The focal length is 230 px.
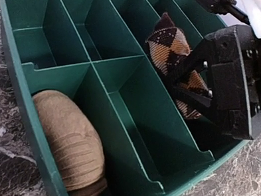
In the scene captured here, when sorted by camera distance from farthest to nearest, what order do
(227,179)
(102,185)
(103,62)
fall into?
(227,179) → (103,62) → (102,185)

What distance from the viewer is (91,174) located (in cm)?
15.3

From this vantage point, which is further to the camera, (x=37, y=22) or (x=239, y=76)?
(x=37, y=22)

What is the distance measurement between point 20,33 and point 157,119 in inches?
7.15

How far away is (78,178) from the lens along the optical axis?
146 millimetres

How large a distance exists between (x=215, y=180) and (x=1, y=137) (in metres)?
0.252

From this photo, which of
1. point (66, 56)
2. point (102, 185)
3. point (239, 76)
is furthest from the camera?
point (66, 56)

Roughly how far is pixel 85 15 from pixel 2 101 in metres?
0.153

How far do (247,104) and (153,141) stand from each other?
12.9 centimetres

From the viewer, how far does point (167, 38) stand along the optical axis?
0.211 m

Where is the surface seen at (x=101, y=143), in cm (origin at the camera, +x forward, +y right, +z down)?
(18.7, -2.4, 3.8)

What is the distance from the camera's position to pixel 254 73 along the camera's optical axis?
4.73 inches

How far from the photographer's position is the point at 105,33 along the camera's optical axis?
257 millimetres

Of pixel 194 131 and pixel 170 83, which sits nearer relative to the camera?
pixel 170 83

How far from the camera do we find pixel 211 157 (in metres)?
0.174

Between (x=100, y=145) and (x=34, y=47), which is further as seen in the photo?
(x=34, y=47)

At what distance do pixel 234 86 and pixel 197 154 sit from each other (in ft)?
0.285

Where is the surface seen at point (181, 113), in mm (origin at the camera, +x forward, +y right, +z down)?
(206, 47, 14)

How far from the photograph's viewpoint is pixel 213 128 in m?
0.233

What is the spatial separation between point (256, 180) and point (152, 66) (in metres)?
0.255

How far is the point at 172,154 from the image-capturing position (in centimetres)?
20.8

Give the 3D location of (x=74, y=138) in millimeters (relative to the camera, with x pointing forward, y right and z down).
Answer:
(157, -40, 28)

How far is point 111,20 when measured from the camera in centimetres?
24.2
